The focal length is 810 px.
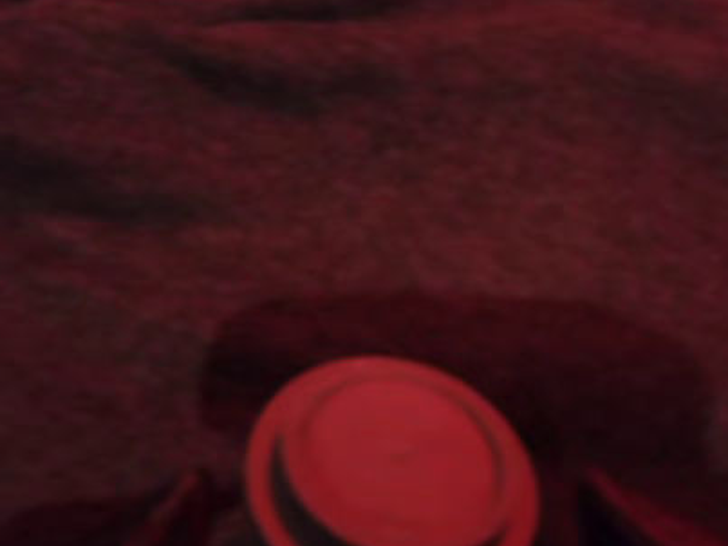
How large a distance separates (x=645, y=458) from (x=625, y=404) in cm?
1.1

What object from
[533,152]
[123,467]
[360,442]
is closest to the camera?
[360,442]

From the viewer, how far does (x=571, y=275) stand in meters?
0.166

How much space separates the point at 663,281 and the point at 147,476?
0.109 m

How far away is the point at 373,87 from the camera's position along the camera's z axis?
17.5 cm

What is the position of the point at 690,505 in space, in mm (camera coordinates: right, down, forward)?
(58, 41, 143)

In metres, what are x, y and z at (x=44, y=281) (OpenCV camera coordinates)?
(-0.060, 0.002, 0.153)

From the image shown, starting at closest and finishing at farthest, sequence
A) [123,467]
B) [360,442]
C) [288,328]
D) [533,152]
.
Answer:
[360,442], [123,467], [288,328], [533,152]

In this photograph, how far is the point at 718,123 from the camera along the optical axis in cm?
18.5

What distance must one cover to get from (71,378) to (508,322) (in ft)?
0.268

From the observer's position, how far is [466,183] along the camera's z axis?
174 millimetres

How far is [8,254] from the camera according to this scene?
156mm

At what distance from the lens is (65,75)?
161 mm

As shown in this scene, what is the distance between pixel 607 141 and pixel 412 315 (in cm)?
6.2

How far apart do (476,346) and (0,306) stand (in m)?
0.088

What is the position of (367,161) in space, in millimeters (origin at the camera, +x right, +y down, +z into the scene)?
(1, -23, 173)

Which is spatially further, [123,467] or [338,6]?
[338,6]

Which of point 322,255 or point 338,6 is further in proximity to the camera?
point 338,6

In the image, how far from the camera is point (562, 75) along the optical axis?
0.596ft

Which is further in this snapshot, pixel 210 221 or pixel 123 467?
pixel 210 221

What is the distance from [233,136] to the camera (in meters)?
0.169

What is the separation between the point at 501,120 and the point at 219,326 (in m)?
0.076

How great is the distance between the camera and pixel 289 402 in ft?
0.330
